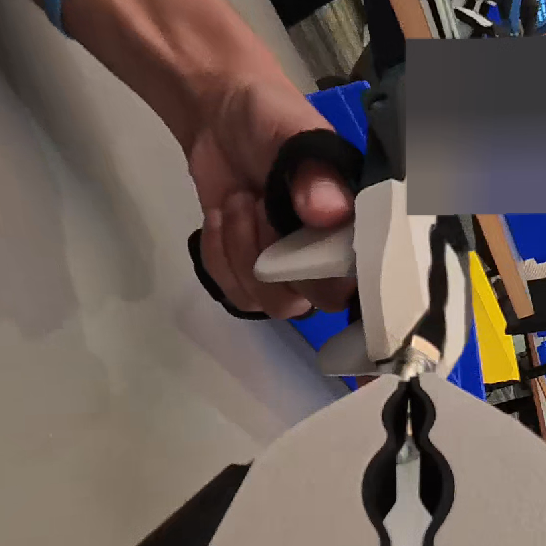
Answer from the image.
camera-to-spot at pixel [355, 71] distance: 68.8 inches.
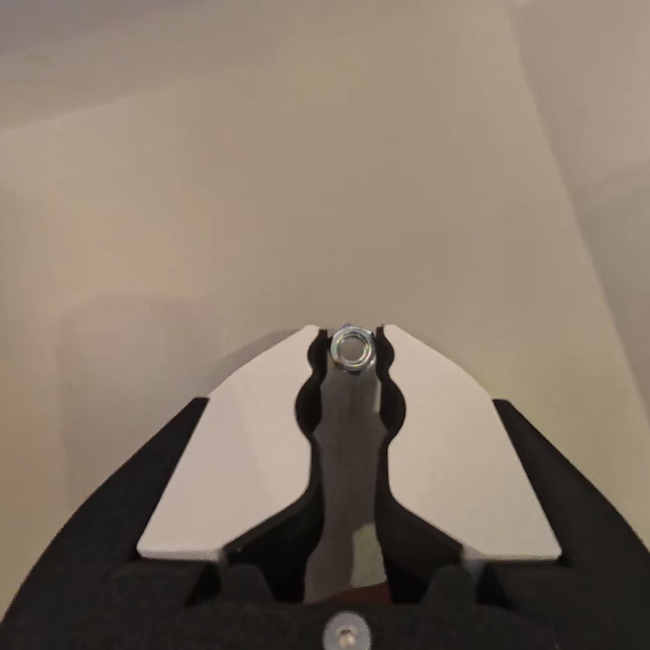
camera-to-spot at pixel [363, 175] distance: 7.0 inches.
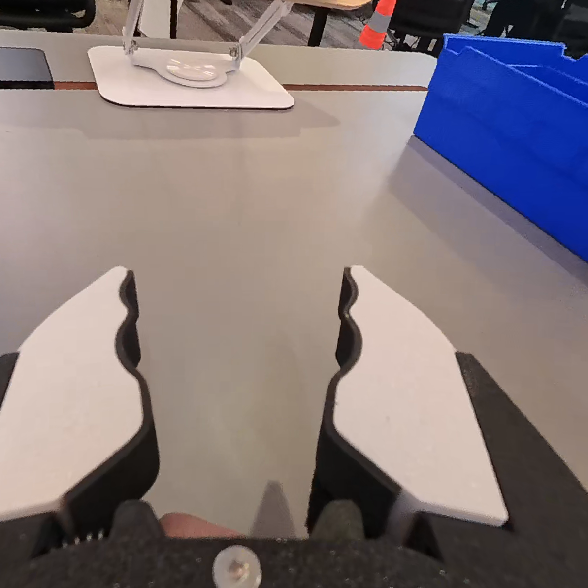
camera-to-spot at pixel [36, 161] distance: 11.5 inches.
